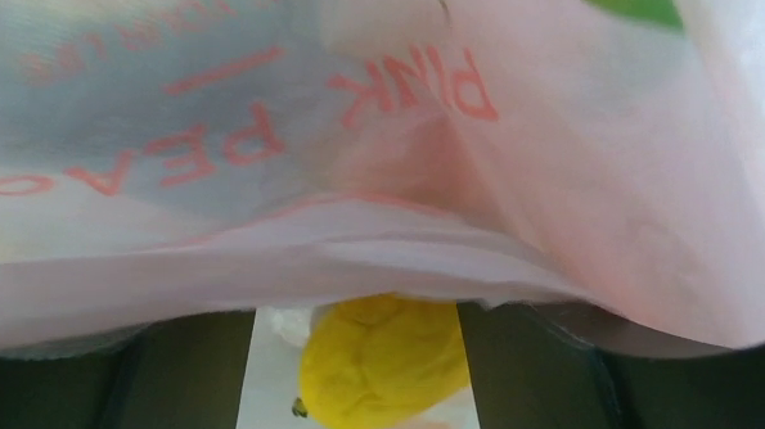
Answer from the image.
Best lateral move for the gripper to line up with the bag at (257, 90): left.
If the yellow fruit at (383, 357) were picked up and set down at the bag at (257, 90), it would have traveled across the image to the left.
